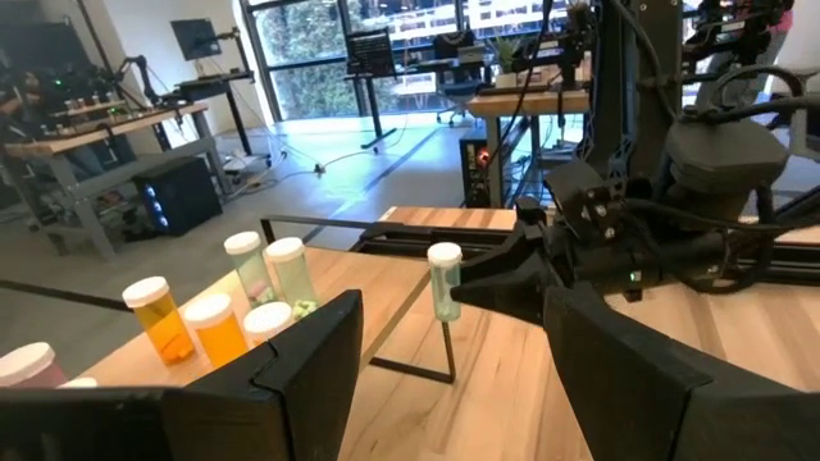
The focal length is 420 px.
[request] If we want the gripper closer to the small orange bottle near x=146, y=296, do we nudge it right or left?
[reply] left
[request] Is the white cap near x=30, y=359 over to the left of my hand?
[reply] yep
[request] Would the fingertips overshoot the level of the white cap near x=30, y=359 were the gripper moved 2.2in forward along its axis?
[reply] nope
